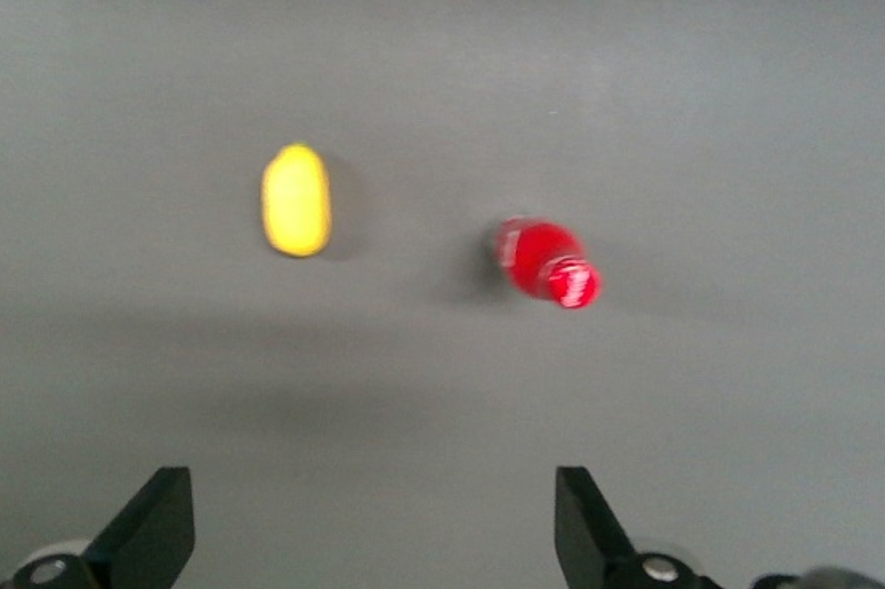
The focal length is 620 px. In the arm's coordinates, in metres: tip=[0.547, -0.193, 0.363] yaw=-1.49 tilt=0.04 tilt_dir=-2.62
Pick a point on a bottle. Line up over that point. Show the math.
Bottle: at (542, 257)
Spot straight below the gripper: (388, 260)
Offset right in the image: about 0.095 m
Offset up in the image: about 0.021 m
Image right, in the arm's axes = (cos(yaw), sin(yaw)) = (cos(-1.49), sin(-1.49)) = (0.081, -0.997)
Image up, in the arm's axes = (-sin(yaw), cos(yaw)) = (0.997, 0.081)
Move = offset right * image right + offset up * image up = 0.095 * (0.081, -0.997) + 0.021 * (0.997, 0.081) = (0.029, -0.093) m
Goal = tip + move = (0.547, -0.193) + (0.029, -0.093) = (0.576, -0.286) m
Length of the move = sqrt(0.029^2 + (-0.093)^2) = 0.097 m
Lined up to begin with (within 0.02 m)? 0.097 >= 0.02, so no
